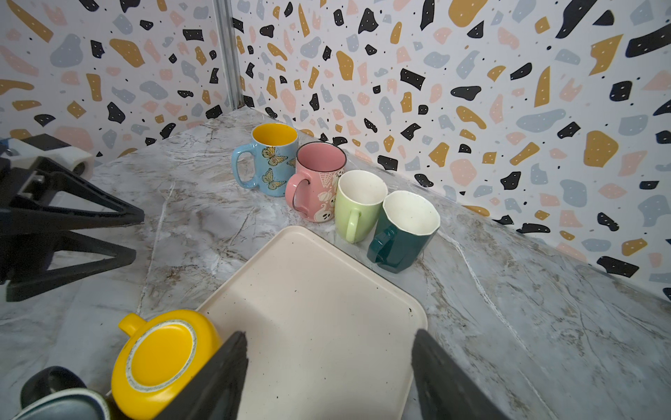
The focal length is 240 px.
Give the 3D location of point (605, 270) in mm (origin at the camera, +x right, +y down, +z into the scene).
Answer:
(572, 121, 488)

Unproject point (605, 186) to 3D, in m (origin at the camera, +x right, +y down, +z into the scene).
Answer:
(0.496, -0.036, 0.424)

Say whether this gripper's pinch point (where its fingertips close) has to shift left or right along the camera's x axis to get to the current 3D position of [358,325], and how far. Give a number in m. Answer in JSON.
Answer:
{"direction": "right", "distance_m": 0.040}

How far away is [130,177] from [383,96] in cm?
56.8

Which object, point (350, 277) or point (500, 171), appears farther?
point (500, 171)

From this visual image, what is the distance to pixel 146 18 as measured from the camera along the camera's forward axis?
51.7 cm

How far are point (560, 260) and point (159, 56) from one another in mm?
980

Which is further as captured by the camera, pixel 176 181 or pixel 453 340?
pixel 176 181

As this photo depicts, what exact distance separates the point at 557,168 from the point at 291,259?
1.713 feet

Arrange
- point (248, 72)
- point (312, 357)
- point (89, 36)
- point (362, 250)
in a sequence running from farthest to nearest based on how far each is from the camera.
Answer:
point (248, 72) > point (89, 36) > point (362, 250) > point (312, 357)

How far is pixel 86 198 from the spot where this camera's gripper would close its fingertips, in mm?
243

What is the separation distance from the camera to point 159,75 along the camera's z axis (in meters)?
0.581

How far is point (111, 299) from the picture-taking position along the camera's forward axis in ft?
1.050

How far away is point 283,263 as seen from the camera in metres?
0.386

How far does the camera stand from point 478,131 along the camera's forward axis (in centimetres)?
48.5

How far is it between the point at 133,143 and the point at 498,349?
2.792 feet

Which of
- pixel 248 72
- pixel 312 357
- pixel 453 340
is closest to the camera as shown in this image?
pixel 312 357

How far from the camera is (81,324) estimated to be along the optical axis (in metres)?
0.295

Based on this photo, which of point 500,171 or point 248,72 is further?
point 248,72

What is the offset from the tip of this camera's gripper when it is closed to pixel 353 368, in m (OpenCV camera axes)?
(0.030, 0.139, 0.202)

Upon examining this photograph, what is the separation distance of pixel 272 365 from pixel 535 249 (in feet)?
1.770

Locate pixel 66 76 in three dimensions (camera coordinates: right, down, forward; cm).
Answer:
(-50.9, -23.7, 45.4)

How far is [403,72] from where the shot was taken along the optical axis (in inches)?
19.78

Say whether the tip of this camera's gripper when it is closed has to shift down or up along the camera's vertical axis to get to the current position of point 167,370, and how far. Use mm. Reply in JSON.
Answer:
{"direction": "down", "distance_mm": 76}

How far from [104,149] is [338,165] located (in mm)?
555

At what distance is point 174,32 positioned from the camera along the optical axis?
1.873 feet

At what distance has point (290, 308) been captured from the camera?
1.109ft
